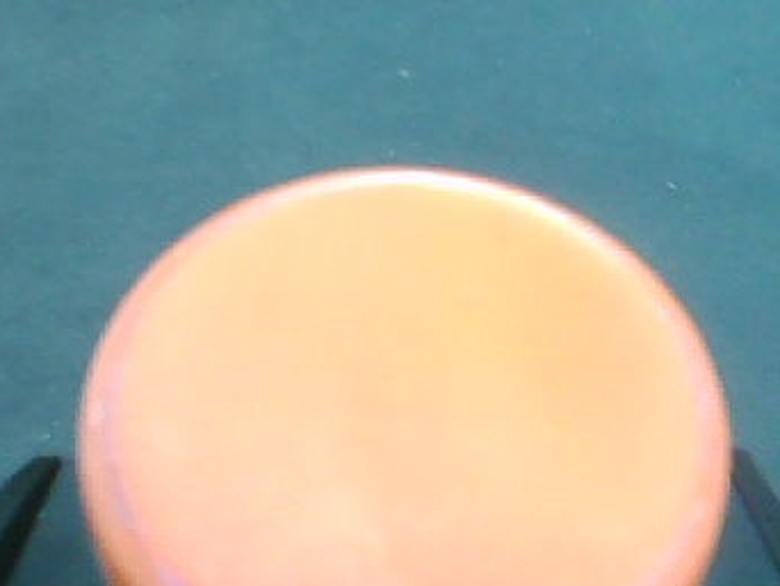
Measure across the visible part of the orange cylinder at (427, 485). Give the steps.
True span ≈ 4.6 cm
Opposite edges: (83, 485), (726, 485)
Span in the image = 726 − 83 = 643 px
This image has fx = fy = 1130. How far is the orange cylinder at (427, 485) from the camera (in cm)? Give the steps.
Distance = focal length × true span ÷ span in the image = 1130 × 4.6 ÷ 643 = 8.1 cm
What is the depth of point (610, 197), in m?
0.58
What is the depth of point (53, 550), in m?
0.10
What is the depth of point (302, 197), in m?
0.10
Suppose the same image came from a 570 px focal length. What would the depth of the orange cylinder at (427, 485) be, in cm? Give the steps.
Distance = focal length × true span ÷ span in the image = 570 × 4.6 ÷ 643 = 4.1 cm
